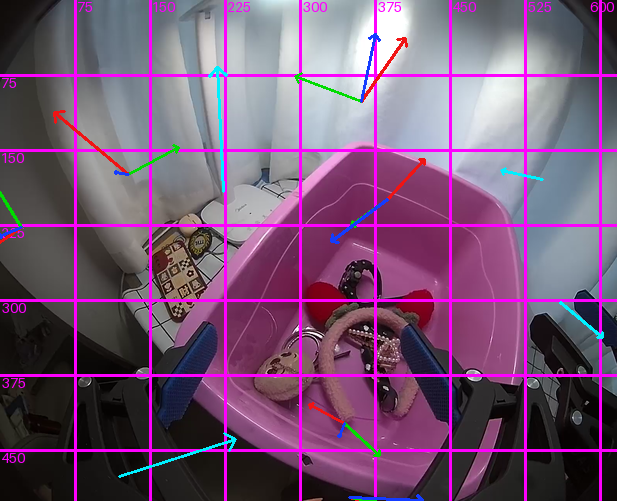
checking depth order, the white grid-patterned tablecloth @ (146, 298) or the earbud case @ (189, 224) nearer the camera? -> Going with the white grid-patterned tablecloth.
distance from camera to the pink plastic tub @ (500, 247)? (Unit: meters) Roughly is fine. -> It's about 0.23 m away.
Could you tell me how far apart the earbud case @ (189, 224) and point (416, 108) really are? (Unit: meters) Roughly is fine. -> The distance is about 0.46 m.
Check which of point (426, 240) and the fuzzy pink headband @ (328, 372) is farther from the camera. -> point (426, 240)
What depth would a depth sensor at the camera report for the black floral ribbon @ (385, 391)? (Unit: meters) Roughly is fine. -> Somewhere near 0.25 m.
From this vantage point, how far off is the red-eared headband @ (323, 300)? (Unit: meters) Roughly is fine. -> It's about 0.33 m away.
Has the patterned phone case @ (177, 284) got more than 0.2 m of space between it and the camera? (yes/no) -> yes
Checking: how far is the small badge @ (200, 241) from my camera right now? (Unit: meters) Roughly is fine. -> Its depth is about 0.42 m.
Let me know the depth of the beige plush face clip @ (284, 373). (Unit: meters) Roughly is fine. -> 0.24 m.
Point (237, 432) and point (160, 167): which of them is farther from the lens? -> The farther one is point (160, 167).
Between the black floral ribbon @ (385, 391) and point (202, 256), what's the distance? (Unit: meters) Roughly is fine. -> Estimated: 0.37 m.
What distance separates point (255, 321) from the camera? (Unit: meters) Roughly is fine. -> That's 0.22 m.
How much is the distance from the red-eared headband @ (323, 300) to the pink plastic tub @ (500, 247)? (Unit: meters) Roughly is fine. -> Best guess: 0.25 m.
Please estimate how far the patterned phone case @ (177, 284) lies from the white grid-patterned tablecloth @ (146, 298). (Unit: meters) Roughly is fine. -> About 0.07 m, straight-line.
